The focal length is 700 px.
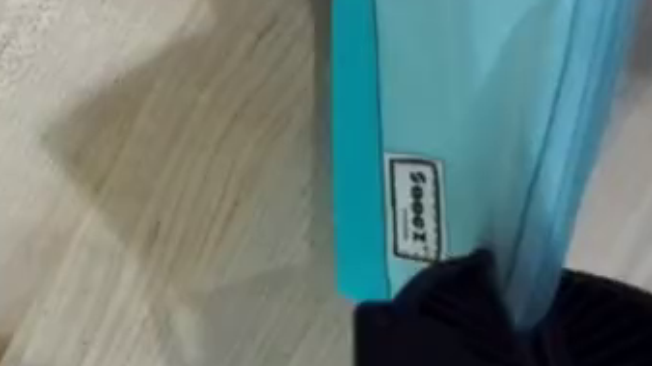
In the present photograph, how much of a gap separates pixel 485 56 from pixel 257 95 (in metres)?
0.084

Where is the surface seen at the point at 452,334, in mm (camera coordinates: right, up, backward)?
(29, -35, -160)

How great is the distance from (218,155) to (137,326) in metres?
0.067

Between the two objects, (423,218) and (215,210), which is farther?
(215,210)

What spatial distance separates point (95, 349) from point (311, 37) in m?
0.131

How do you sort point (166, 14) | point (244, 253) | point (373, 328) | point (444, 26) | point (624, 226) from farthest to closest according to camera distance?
point (624, 226) → point (244, 253) → point (166, 14) → point (444, 26) → point (373, 328)

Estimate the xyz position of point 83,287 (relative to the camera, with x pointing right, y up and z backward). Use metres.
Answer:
(-0.082, -0.036, -0.239)

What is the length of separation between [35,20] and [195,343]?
120 millimetres

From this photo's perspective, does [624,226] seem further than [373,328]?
Yes

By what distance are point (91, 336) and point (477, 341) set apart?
146 mm

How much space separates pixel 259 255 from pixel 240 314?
2.4cm

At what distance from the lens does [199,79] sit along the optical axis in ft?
0.768

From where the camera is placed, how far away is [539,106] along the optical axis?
176 millimetres

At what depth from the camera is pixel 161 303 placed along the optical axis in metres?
0.246

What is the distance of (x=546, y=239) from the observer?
0.576ft

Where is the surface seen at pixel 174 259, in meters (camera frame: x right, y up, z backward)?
(-0.053, -0.027, -0.244)

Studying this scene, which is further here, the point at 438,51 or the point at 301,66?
the point at 301,66

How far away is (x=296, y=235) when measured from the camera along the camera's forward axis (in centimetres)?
25.3

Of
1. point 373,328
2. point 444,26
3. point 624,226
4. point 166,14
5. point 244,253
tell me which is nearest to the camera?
point 373,328

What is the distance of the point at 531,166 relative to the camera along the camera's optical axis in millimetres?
176

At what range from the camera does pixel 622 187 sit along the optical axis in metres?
0.280

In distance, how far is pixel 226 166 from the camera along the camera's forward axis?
24.2 cm

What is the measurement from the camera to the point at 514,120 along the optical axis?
0.181 m
